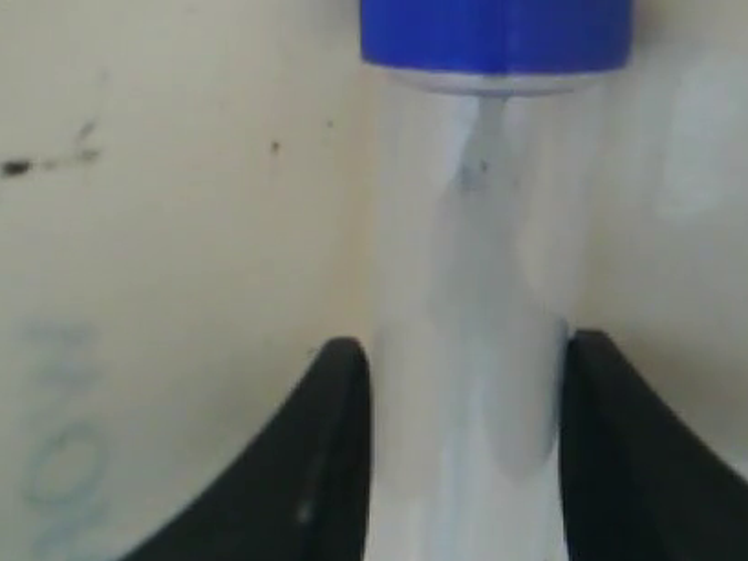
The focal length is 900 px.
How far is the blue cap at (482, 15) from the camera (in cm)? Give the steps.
Actual size ~ 3.0 cm
Opposite edges: (361, 15), (630, 15)
Size in pixels = 630 - 361 = 269 px
Distance from the camera = focal length * actual size / size in pixels = 900 * 3.0 / 269 = 10.0 cm
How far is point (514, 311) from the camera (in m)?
0.11
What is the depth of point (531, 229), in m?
0.11
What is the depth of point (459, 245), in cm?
10.7
